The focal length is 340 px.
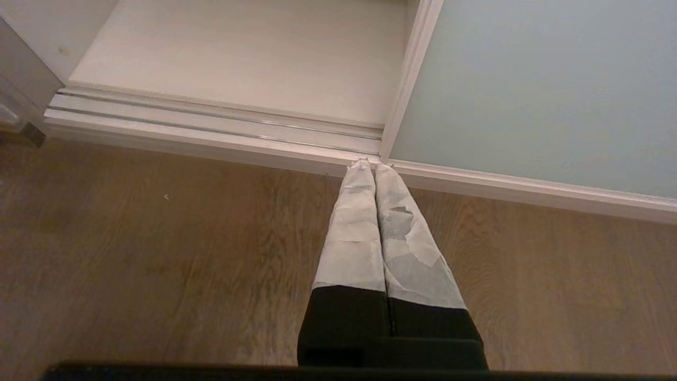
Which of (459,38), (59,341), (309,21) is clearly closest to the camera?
(459,38)

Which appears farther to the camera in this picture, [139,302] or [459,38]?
[139,302]

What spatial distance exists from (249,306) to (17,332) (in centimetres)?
42.2

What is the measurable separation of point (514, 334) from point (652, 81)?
513mm

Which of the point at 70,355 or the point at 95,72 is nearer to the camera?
the point at 70,355

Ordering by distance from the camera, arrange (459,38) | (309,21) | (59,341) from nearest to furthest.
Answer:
(459,38), (59,341), (309,21)

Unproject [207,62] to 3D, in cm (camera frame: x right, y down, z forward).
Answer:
(-31.8, -31.1, 81.4)

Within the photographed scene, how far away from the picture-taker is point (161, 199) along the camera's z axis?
749mm

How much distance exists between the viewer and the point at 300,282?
26.97 inches

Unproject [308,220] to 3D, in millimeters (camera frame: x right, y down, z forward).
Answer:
(-70, 63, 744)

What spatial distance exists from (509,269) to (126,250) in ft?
2.70

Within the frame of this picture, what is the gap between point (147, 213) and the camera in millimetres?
732

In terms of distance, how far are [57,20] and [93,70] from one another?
11.0cm

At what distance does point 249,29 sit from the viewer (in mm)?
860

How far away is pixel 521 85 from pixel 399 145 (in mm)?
246

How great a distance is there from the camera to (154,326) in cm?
63.4

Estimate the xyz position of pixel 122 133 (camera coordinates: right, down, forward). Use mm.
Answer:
(-490, -130, 759)

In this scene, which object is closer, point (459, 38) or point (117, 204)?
point (459, 38)

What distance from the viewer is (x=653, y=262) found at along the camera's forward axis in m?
0.80

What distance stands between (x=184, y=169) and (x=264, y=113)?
22.6 cm

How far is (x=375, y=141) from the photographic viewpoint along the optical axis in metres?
0.77

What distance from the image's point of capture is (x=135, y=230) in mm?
715

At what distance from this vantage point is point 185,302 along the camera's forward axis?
0.66 metres
